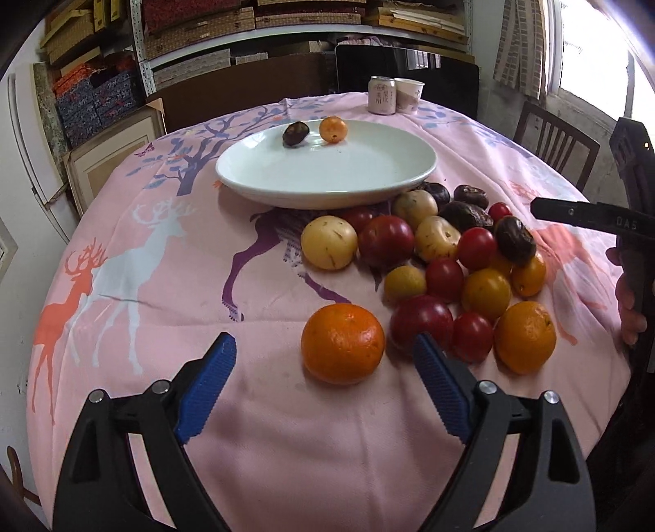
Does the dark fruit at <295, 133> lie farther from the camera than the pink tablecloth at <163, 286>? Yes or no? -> Yes
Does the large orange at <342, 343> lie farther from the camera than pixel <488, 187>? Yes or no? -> No
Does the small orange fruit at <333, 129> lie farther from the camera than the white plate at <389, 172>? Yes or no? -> Yes
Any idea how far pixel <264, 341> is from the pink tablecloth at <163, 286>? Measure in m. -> 0.108 m
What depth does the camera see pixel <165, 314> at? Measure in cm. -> 16.7 cm
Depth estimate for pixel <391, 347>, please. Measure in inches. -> 5.8 in
